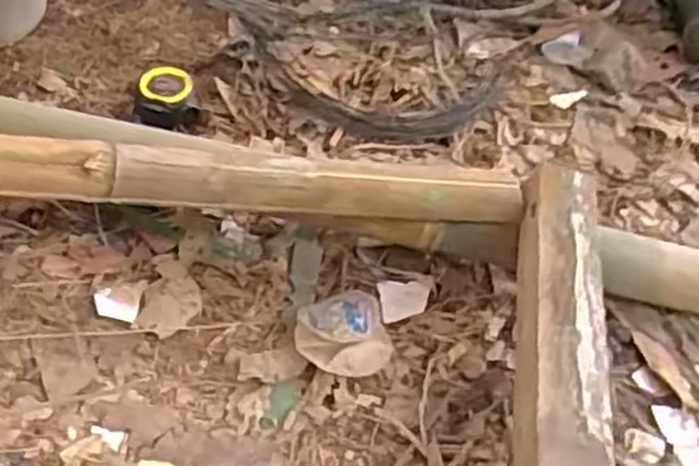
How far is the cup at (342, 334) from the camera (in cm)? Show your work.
Edges: (293, 337), (389, 337)
Real span: about 8.4 cm
Span in pixels = 389 - 293 = 96 px
Focal length: about 800 px
Distance from the camera = focal length * real span / span in pixels = 800 * 8.4 / 96 = 70.0 cm
